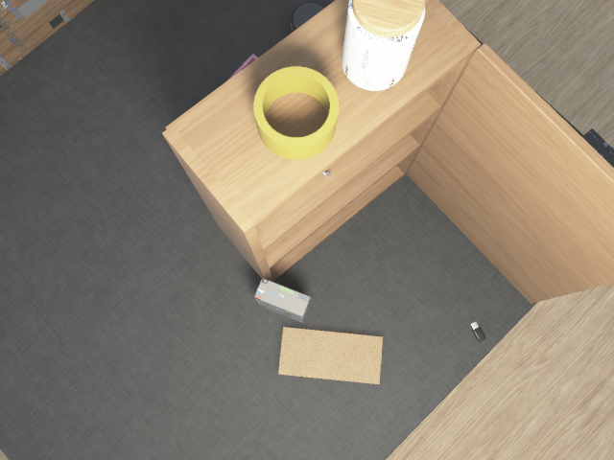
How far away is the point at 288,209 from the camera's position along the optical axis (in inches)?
35.29

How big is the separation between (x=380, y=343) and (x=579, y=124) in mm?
1217

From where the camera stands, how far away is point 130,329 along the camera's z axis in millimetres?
1210

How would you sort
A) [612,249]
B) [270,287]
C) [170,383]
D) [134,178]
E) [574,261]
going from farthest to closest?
[134,178]
[170,383]
[270,287]
[574,261]
[612,249]

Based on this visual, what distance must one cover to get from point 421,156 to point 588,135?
36.4cm

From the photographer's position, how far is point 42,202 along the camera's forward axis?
1.261m

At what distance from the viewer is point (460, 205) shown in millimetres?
1165

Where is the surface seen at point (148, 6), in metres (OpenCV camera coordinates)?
(-0.347, -0.489, 1.354)

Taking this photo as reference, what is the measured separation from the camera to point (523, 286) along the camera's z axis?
1.191 meters

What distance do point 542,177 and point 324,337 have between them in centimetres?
52.3

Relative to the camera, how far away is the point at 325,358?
1180 millimetres

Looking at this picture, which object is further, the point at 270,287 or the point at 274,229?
the point at 270,287

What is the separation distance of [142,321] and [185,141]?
0.582 m

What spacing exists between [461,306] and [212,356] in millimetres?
499

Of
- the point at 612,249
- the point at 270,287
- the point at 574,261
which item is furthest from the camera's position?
the point at 270,287

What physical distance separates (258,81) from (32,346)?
2.518ft

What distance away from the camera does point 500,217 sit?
1.056 m

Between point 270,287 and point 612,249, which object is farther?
point 270,287

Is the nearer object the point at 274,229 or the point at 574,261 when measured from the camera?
the point at 274,229

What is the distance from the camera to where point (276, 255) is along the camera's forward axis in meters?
1.055

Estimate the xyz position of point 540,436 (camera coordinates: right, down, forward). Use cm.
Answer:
(67.2, 59.5, 178.4)

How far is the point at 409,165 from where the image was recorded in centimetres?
120.9

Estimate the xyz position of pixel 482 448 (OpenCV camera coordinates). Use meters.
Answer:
(0.501, 0.628, 1.775)
